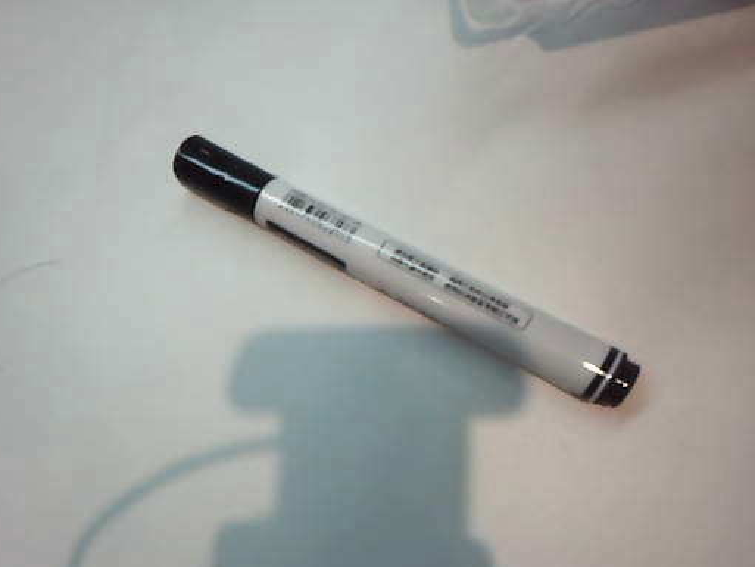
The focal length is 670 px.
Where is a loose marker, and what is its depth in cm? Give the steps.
Location: (402, 270)
Edges: (174, 158), (632, 391)
Size in pixels = sqrt((632 - 174)^2 + (391 - 158)^2) = 514 px
Actual size: about 14.2 cm
Depth = focal length * actual size / size in pixels = 670 * 14.2 / 514 = 18.5 cm
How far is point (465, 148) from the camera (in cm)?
19.1
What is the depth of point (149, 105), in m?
0.221
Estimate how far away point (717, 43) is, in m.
0.174
